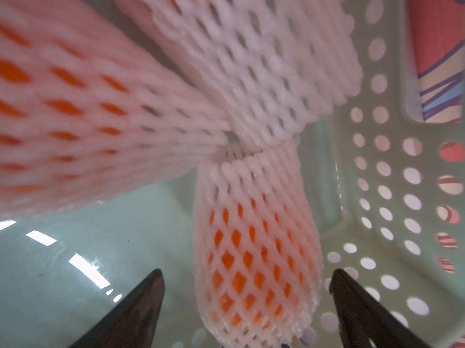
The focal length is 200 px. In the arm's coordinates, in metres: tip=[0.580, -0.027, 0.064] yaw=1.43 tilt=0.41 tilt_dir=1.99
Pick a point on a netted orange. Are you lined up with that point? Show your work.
Netted orange: at (257, 256)
Going straight down, the gripper lands at: (247, 281)
Error right in the image ≈ -0.001 m
Error up in the image ≈ 0.023 m
Image right, in the arm's axes = (cos(yaw), sin(yaw)) = (cos(1.43), sin(1.43)) = (0.140, 0.990)
Image up, in the arm's axes = (-sin(yaw), cos(yaw)) = (-0.990, 0.140)
Move = error right × image right + error up × image up = -0.001 × (0.140, 0.990) + 0.023 × (-0.990, 0.140) = (-0.023, 0.002) m
New position = tip + move = (0.580, -0.027) + (-0.023, 0.002) = (0.557, -0.025) m
Distance to move = √((-0.023)² + 0.002²) = 0.023 m
Lined up (within 0.02 m)? 0.023 ≥ 0.02, so no
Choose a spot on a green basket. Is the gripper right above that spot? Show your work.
Green basket: at (389, 187)
Going straight down, the gripper lands at: (247, 281)
Error right in the image ≈ 0.089 m
Error up in the image ≈ 0.035 m
Image right, in the arm's axes = (cos(yaw), sin(yaw)) = (cos(1.43), sin(1.43)) = (0.140, 0.990)
Image up, in the arm's axes = (-sin(yaw), cos(yaw)) = (-0.990, 0.140)
Move = error right × image right + error up × image up = 0.089 × (0.140, 0.990) + 0.035 × (-0.990, 0.140) = (-0.022, 0.093) m
New position = tip + move = (0.580, -0.027) + (-0.022, 0.093) = (0.558, 0.066) m
Distance to move = √((-0.022)² + 0.093²) = 0.096 m
Lined up (within 0.02 m)? 0.096 ≥ 0.02, so no
